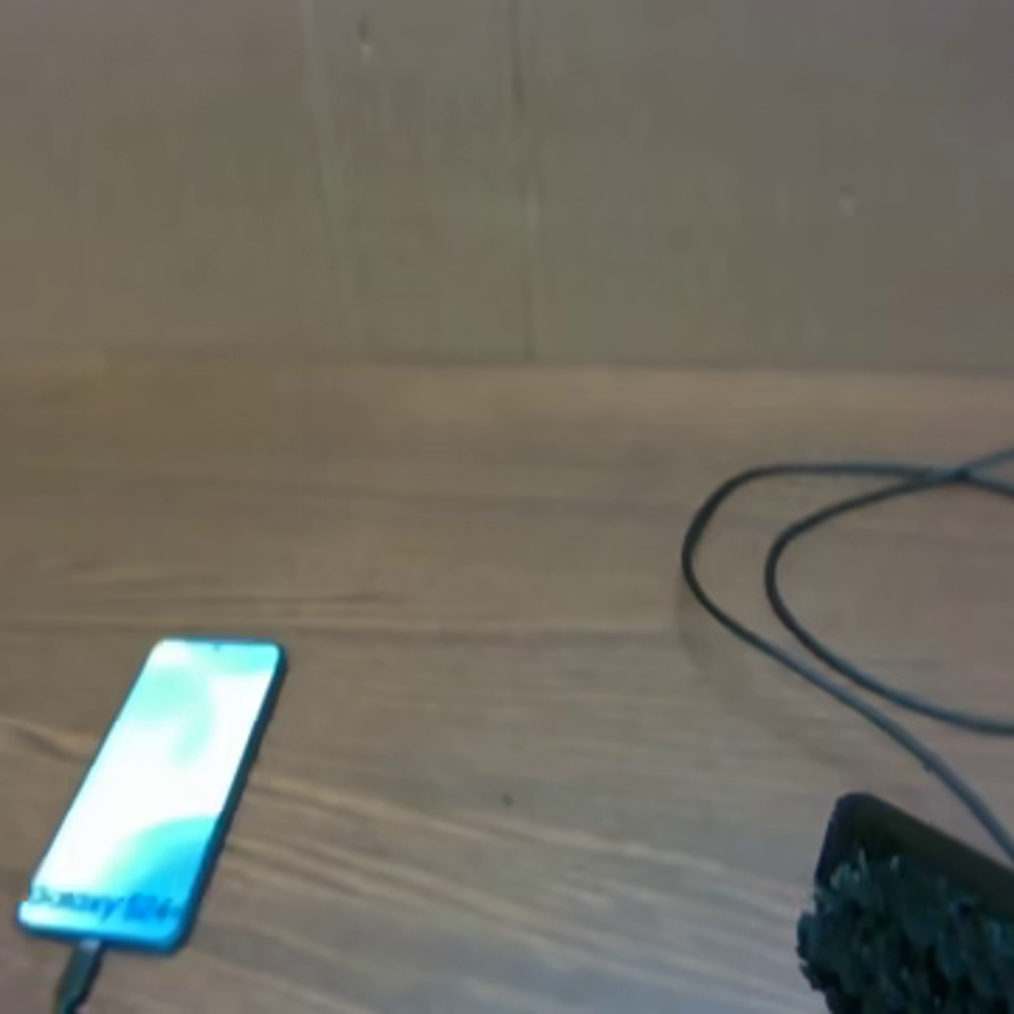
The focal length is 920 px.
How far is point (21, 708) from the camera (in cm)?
47.3
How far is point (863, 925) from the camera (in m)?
0.09
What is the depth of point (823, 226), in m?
0.55
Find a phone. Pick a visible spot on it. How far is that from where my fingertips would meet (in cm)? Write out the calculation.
Where the fingertips would meet: at (377, 838), depth ≈ 9.5 cm
Phone: at (136, 846), depth ≈ 38.7 cm
Ahead = object depth − fingertip depth = 38.7 − 9.5 = 29.2 cm
Right of the fingertips ≈ -10.3 cm
Down from the fingertips ≈ 11.1 cm
Distance = √(ahead² + right² + down²) = √(29.2² + (-10.3)² + 11.1²) = 32.9 cm
